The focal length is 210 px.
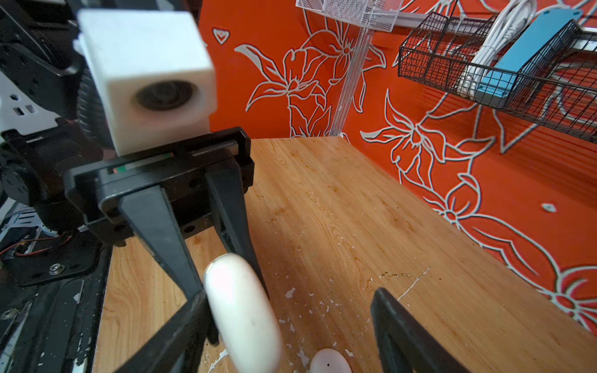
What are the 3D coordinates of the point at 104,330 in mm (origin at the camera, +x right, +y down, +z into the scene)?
(-212, 161, 238)

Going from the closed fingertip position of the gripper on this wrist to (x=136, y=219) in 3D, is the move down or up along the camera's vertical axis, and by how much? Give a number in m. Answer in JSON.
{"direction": "up", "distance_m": 0.032}

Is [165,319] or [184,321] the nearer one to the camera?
[184,321]

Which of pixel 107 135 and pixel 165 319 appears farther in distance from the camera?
pixel 165 319

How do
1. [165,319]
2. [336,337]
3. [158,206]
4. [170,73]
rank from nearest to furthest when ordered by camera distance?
[170,73] < [158,206] < [165,319] < [336,337]

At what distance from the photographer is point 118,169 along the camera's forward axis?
0.364 ft

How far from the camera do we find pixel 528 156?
43.8 cm

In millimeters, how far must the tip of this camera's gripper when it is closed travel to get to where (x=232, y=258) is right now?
32

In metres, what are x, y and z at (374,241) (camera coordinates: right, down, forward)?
(0.175, 0.121, 0.438)

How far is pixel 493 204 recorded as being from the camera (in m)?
0.494

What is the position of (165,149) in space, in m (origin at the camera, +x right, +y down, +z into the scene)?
(-0.075, -0.017, 0.125)

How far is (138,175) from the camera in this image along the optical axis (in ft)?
0.364

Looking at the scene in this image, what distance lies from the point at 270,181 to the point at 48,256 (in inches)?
15.10

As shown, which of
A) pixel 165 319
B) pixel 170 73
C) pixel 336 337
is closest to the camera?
pixel 170 73

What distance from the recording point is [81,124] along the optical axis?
0.104 metres

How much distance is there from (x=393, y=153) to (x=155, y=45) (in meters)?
0.748

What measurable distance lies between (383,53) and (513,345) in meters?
0.737

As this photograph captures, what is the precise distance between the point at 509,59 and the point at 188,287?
1.793 feet

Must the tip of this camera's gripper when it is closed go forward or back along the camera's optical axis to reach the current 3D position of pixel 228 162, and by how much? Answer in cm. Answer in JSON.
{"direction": "forward", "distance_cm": 3.5}

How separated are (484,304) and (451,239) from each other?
0.147 metres

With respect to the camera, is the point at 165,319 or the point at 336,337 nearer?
the point at 165,319

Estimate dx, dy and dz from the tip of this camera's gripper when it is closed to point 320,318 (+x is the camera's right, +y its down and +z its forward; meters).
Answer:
(0.042, 0.133, 0.202)

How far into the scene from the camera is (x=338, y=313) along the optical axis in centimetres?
30.7

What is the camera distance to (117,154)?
4.58 inches

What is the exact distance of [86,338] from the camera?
0.230 m

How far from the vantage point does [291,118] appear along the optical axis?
79.2cm

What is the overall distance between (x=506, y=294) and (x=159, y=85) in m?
0.606
